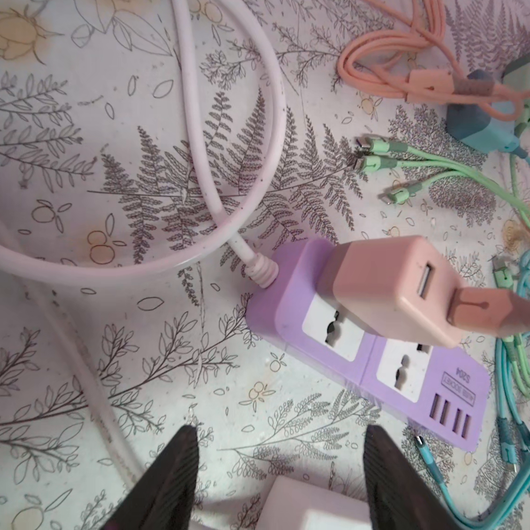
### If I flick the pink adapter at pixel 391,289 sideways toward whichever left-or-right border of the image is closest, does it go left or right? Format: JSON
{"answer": "right"}

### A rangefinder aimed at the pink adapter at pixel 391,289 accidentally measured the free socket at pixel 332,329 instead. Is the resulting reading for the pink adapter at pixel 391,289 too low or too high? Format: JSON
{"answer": "too high"}

